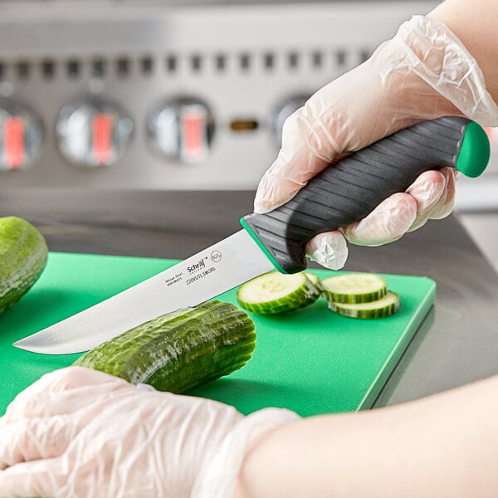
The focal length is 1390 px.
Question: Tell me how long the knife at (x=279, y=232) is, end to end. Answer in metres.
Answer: 0.283

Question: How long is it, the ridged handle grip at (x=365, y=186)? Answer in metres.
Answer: 0.137

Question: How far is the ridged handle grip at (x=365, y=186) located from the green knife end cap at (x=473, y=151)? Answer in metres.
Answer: 0.068

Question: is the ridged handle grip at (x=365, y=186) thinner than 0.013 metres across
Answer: nope

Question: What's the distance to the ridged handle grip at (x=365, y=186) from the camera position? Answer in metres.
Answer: 0.761

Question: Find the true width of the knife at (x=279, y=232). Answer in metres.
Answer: 0.036

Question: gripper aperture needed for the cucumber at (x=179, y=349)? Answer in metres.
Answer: 0.043

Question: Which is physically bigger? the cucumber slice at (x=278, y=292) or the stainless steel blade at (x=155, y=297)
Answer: stainless steel blade

